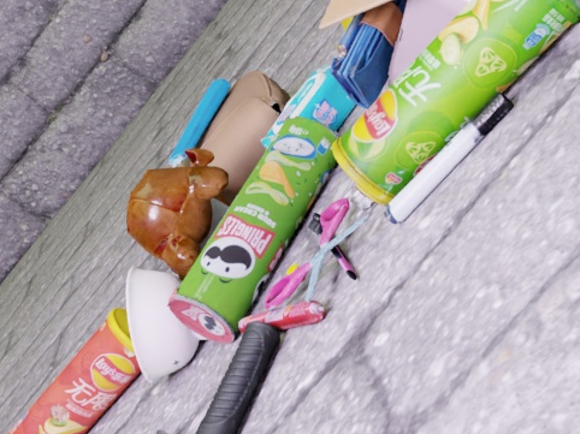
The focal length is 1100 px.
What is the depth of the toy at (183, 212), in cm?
117.3
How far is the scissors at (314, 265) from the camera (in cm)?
91.5
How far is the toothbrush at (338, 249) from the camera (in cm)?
95.1
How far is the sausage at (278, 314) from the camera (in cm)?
93.1
